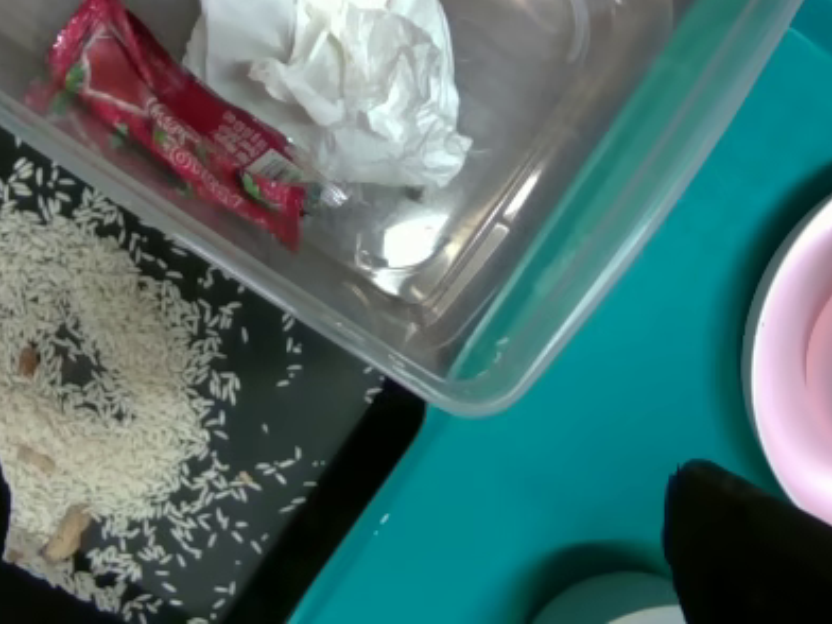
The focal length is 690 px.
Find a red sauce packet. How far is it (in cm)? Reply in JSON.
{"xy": [113, 68], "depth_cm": 25.6}
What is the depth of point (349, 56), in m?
0.249
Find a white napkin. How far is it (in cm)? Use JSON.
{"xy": [321, 39], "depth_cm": 25.2}
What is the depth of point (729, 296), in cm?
30.7
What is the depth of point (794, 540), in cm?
7.1
